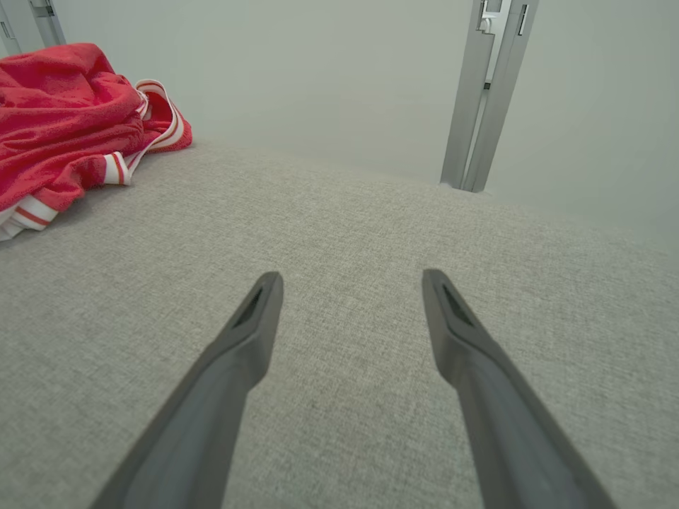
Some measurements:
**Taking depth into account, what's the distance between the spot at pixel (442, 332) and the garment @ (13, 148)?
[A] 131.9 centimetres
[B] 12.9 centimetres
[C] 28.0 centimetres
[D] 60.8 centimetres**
C

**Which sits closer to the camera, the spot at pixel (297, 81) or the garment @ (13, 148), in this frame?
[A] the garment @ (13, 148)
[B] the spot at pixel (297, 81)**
A

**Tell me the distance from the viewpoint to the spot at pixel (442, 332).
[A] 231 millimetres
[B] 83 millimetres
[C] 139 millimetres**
B

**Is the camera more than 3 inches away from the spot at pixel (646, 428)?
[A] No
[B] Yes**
B

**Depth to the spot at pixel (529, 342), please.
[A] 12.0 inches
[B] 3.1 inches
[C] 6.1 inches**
C

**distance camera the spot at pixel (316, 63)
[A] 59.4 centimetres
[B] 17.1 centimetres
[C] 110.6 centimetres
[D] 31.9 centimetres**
A

